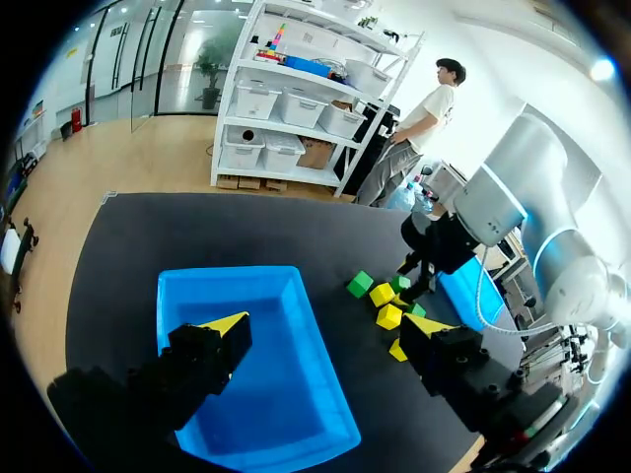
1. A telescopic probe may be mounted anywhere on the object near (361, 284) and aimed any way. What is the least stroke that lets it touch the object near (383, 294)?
~0.4 in.
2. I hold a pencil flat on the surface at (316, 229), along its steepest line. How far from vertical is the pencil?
~90 deg.
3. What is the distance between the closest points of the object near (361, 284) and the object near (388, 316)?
~1.6 in.
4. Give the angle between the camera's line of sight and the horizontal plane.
~42 deg.
